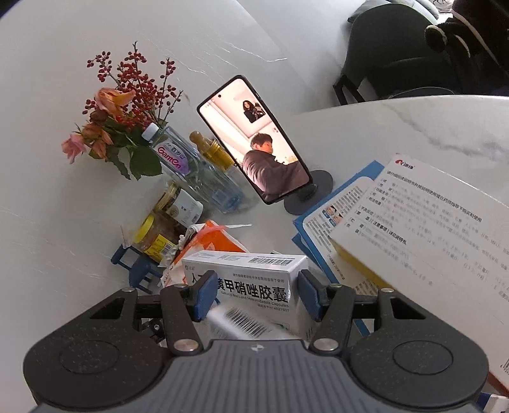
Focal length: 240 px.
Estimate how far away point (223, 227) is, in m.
0.331
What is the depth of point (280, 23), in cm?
63.0
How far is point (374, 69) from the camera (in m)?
0.795
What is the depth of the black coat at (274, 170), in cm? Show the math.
Real span ≈ 6.2 cm
Edge pixels: (263, 151), (287, 192)
Span in the image = √((287 - 263)² + (192 - 151)²) = 48 px
Depth = focal length × real span / span in the image = 240 × 6.2 / 48 = 31.0 cm
